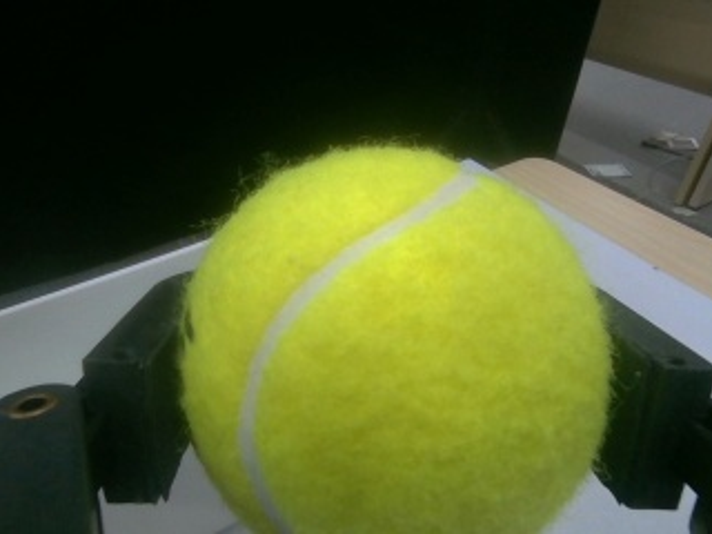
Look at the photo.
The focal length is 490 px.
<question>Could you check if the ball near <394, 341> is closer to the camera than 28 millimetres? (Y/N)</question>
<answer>N.</answer>
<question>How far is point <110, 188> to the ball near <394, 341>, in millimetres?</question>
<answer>The real-world distance between point <110, 188> and the ball near <394, 341> is approximately 1121 millimetres.</answer>
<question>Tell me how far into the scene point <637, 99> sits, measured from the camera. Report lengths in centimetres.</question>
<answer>Along the camera's viewing axis, point <637, 99> is 232.1 centimetres out.</answer>
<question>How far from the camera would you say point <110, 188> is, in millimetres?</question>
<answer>Seen from the camera, point <110, 188> lies at a depth of 1020 millimetres.</answer>
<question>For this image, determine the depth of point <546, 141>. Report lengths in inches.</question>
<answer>Relative to the camera, point <546, 141> sits at a depth of 56.5 inches.</answer>
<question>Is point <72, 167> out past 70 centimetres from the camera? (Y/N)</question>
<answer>Y.</answer>
